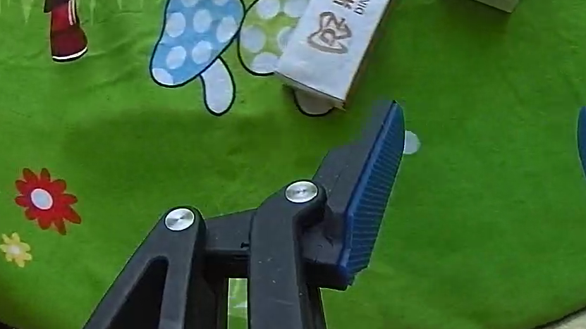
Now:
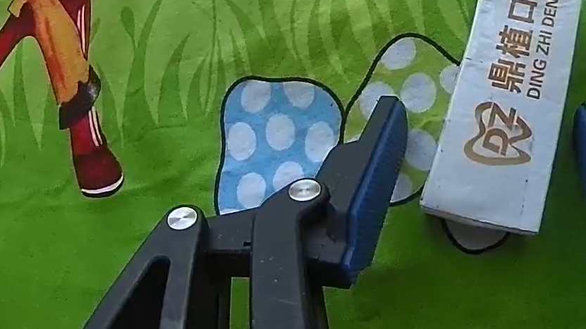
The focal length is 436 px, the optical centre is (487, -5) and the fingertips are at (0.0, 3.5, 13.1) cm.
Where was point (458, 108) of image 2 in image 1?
[309, 13]
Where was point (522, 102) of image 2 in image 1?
[350, 15]
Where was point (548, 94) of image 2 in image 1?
[368, 13]
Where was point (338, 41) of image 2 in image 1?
out of view
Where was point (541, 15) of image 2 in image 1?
out of view
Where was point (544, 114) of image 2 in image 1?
[363, 25]
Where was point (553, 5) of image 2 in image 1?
out of view
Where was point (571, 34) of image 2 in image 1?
out of view
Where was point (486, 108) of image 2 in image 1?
[326, 15]
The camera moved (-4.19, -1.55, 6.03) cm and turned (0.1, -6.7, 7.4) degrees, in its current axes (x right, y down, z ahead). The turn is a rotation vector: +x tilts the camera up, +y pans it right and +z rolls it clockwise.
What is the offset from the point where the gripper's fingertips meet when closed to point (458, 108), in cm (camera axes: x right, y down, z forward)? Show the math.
In image 1: (309, 13)
Lens distortion: too large to triangulate
Depth by eye ≈ 11.1 cm
Right of the camera = (x − centre x) × depth ÷ focal length = (458 − 487) × 11.1 ÷ 436 = -0.7 cm
Down from the camera = (y − centre y) × depth ÷ focal length = (108 − (-5)) × 11.1 ÷ 436 = 2.9 cm
Offset = (right, down, depth) − fingertips = (-0.7, 2.9, 11.1) − (0.0, 3.5, 13.1) = (-0.7, -0.6, -2.0) cm
Between the fingers? maybe
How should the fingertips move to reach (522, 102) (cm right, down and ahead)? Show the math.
In image 1: (350, 15)
Lens distortion: small
Without the rotation = (350, 15) rotated by (-0.1, 6.7, -7.4) degrees = (408, 29)
Shift in x = 408 − 522 = -114 px
Pixels from centre = 408 − 487 = -79 px
Depth = (focal length × move right − pixels from centre × move ahead) ÷ shift = (436 × (-4.19) − (-79) × 6.03) ÷ (-114) = (-1826.84 − (-476.37)) ÷ (-114) = -1350.47 ÷ (-114) = 11.8 cm
Right of the camera = (x − centre x) × depth ÷ focal length = (522 − 487) × 11.8 ÷ 436 = 0.9 cm
Down from the camera = (y − centre y) × depth ÷ focal length = (102 − (-5)) × 11.8 ÷ 436 = 2.9 cm
Offset = (right, down, depth) − fingertips = (0.9, 2.9, 11.8) − (0.0, 3.5, 13.1) = (0.9, -0.6, -1.3) cm
Between the fingers? yes
